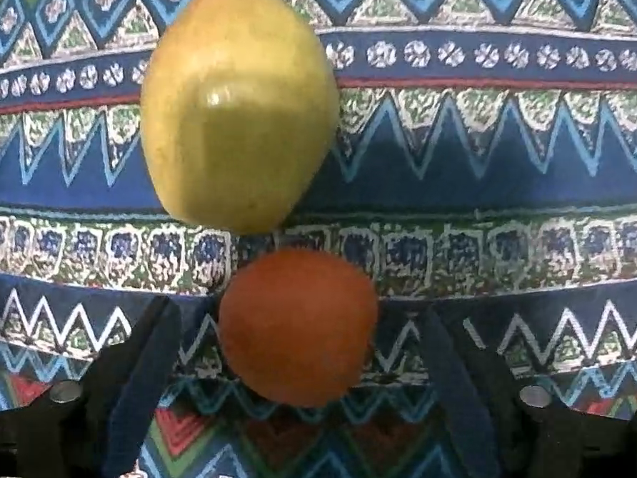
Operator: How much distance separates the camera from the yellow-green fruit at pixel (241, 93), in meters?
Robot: 0.111 m
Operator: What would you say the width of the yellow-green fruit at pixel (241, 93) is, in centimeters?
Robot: 5.6 cm
